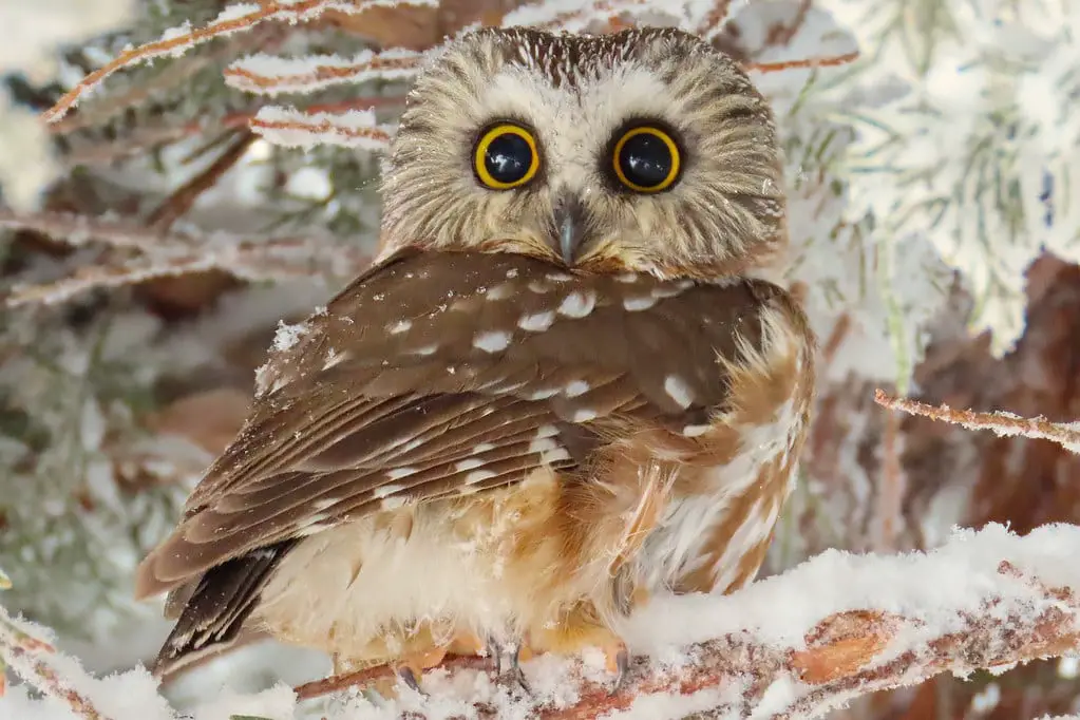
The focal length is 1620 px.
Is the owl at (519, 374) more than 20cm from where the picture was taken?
Yes.
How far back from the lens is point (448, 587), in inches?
Looks like 12.6in.
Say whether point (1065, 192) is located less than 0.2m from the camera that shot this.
No.
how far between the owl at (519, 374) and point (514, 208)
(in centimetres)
Somewhere around 6.2cm.
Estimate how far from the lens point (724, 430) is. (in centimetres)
Maybe 33.3cm.
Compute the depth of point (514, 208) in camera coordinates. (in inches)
I'd say 14.7in.
